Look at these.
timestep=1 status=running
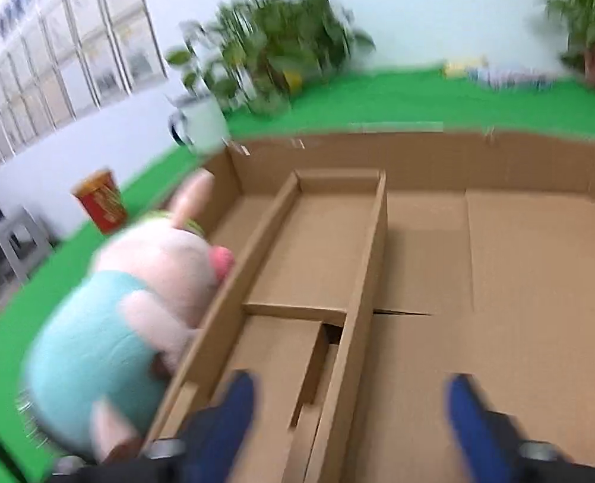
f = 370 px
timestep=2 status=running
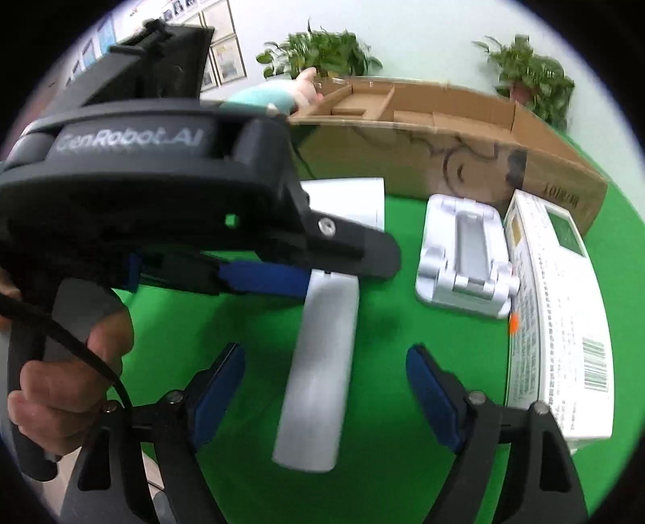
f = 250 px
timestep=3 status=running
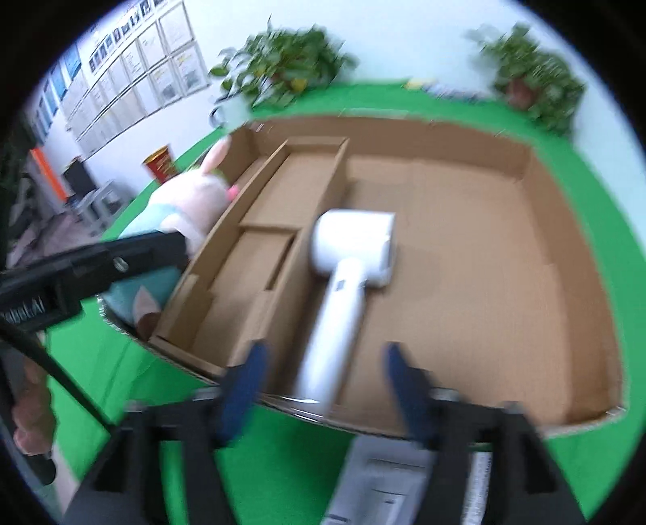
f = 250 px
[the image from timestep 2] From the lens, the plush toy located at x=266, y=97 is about 201 mm away.
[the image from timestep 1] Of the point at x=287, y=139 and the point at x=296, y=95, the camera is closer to the point at x=287, y=139.
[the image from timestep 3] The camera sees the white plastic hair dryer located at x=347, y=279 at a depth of 176 mm.
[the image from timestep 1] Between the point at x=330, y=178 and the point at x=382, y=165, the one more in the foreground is the point at x=330, y=178.
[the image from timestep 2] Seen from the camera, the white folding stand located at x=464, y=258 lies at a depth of 130 mm.
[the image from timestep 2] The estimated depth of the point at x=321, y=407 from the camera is 91 mm.
